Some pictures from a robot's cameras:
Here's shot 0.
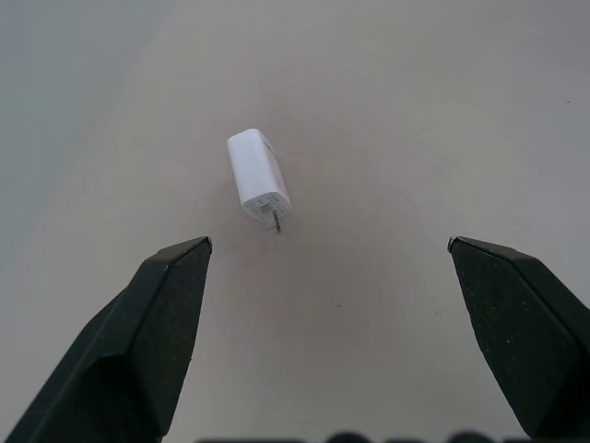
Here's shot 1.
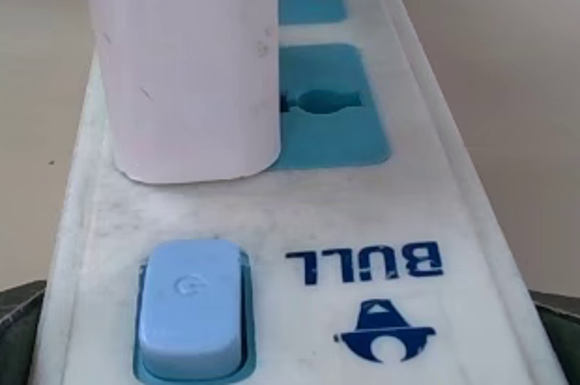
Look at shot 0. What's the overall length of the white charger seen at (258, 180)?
roughly 0.054 m
